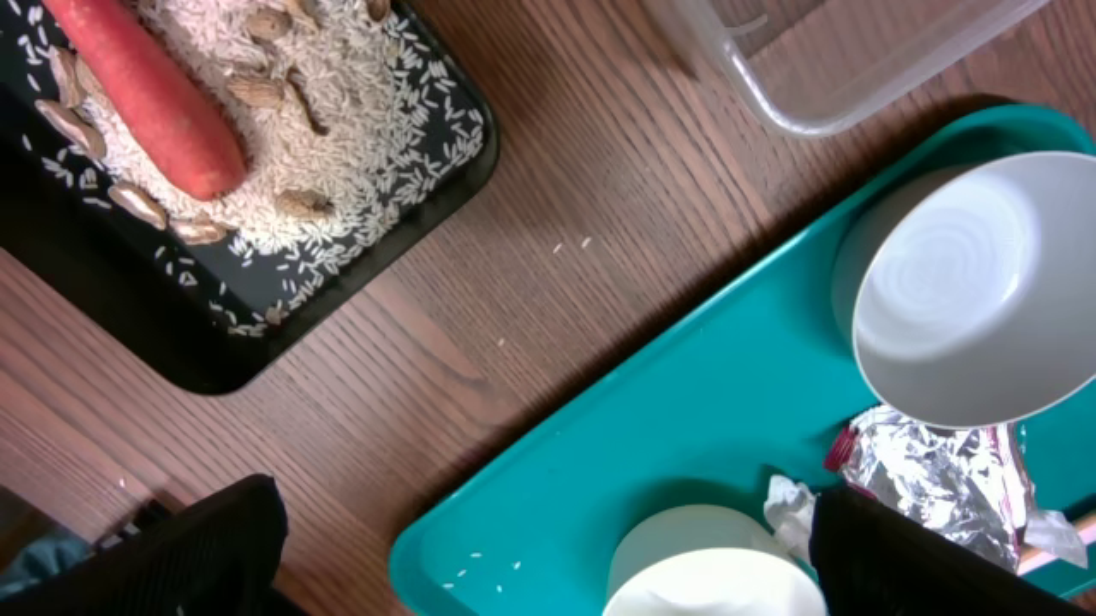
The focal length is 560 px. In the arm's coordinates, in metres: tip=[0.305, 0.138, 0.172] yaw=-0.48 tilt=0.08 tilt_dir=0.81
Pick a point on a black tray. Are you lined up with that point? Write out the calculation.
Black tray: at (81, 245)
Spot straight below the gripper: (540, 240)
Gap right in the image ≈ -0.201 m
Gap up in the image ≈ 0.001 m
Image right, in the arm's axes = (cos(yaw), sin(yaw)) = (cos(-0.48), sin(-0.48)) = (0.887, -0.462)
Image up, in the arm's axes = (-sin(yaw), cos(yaw)) = (0.462, 0.887)
Move = gap right × image right + gap up × image up = -0.201 × (0.887, -0.462) + 0.001 × (0.462, 0.887) = (-0.178, 0.094) m
Goal = tip + move = (0.305, 0.138) + (-0.178, 0.094) = (0.127, 0.232) m
Length of the move = √((-0.178)² + 0.094²) = 0.201 m
Lined up (within 0.02 m)? 0.201 ≥ 0.02, so no
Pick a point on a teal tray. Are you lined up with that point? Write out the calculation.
Teal tray: at (716, 413)
Spot straight below the gripper: (540, 240)
Gap right in the image ≈ 0.093 m
Gap up in the image ≈ -0.092 m
Image right, in the arm's axes = (cos(yaw), sin(yaw)) = (cos(-0.48), sin(-0.48)) = (0.887, -0.462)
Image up, in the arm's axes = (-sin(yaw), cos(yaw)) = (0.462, 0.887)
Move = gap right × image right + gap up × image up = 0.093 × (0.887, -0.462) + (-0.092) × (0.462, 0.887) = (0.040, -0.125) m
Goal = tip + move = (0.305, 0.138) + (0.040, -0.125) = (0.345, 0.013) m
Length of the move = √(0.040² + (-0.125)²) = 0.131 m
Lined up (within 0.02 m)? 0.131 ≥ 0.02, so no
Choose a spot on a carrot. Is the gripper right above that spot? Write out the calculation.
Carrot: at (184, 136)
Spot straight below the gripper: (540, 240)
Gap right in the image ≈ -0.137 m
Gap up in the image ≈ 0.048 m
Image right, in the arm's axes = (cos(yaw), sin(yaw)) = (cos(-0.48), sin(-0.48)) = (0.887, -0.462)
Image up, in the arm's axes = (-sin(yaw), cos(yaw)) = (0.462, 0.887)
Move = gap right × image right + gap up × image up = -0.137 × (0.887, -0.462) + 0.048 × (0.462, 0.887) = (-0.099, 0.106) m
Goal = tip + move = (0.305, 0.138) + (-0.099, 0.106) = (0.206, 0.244) m
Length of the move = √((-0.099)² + 0.106²) = 0.145 m
Lined up (within 0.02 m)? 0.145 ≥ 0.02, so no
